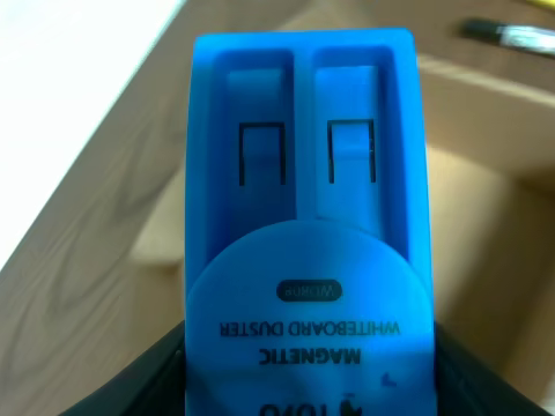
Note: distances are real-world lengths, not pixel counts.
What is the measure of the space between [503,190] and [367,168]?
206 mm

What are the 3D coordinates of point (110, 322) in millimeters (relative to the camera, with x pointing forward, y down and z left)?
(354, 105, 152)

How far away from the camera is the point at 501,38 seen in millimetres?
264

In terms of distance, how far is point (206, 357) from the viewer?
7.6cm

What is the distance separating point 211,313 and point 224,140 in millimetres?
40

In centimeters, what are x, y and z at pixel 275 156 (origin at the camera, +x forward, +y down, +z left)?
(9.0, -1.2, 0.0)

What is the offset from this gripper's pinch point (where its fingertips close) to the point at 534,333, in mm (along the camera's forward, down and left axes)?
(121, 43, -151)

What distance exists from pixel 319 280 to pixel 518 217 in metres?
0.221

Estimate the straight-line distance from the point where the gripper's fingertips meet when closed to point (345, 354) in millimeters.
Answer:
24

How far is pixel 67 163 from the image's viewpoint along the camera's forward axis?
434 millimetres

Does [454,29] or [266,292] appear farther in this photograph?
[454,29]

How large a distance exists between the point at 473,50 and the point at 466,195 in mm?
119

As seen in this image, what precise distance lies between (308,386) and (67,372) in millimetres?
368

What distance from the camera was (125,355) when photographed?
1.109 ft

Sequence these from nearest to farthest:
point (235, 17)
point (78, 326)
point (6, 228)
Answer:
1. point (78, 326)
2. point (235, 17)
3. point (6, 228)

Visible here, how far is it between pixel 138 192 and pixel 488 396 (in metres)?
0.371

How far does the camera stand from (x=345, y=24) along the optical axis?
13.18 inches

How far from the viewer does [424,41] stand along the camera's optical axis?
29.8cm

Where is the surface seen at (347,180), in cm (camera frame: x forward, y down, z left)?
(8.5, -0.6, -1.6)

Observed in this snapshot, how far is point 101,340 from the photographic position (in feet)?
1.159

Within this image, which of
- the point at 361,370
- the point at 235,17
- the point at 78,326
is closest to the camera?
the point at 361,370

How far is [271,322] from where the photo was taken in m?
0.075

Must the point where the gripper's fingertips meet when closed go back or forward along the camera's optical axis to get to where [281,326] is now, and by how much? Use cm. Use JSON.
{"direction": "back", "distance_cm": 2.0}

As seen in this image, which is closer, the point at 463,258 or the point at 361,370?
the point at 361,370

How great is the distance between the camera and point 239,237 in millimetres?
87

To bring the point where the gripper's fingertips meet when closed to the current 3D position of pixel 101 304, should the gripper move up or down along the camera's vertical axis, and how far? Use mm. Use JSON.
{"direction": "down", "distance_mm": 57}

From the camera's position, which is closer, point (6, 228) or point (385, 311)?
point (385, 311)
